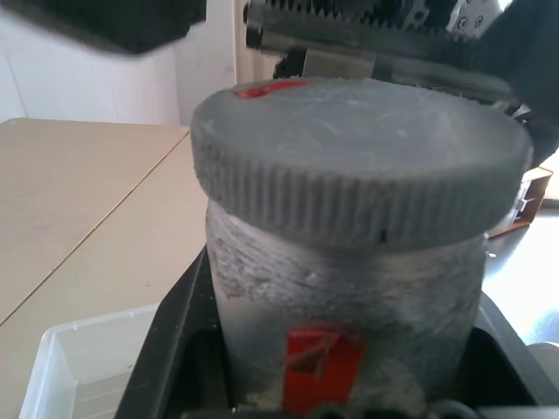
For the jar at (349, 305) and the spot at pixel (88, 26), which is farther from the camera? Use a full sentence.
Of the two, the jar at (349, 305) and the spot at pixel (88, 26), the farther is the spot at pixel (88, 26).

